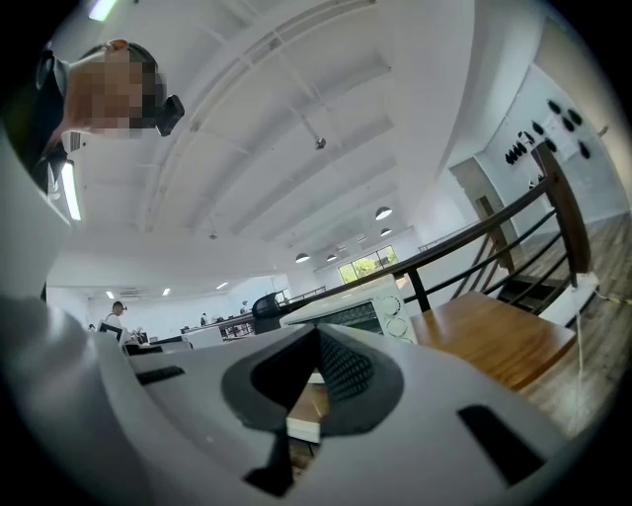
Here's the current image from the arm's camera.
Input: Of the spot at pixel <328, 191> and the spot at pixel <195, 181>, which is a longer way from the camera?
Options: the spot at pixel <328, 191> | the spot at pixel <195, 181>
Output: the spot at pixel <328, 191>
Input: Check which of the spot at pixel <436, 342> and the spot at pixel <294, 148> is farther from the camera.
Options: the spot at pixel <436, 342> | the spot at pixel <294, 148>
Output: the spot at pixel <294, 148>
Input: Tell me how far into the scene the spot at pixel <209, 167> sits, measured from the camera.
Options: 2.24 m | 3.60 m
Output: 2.24 m
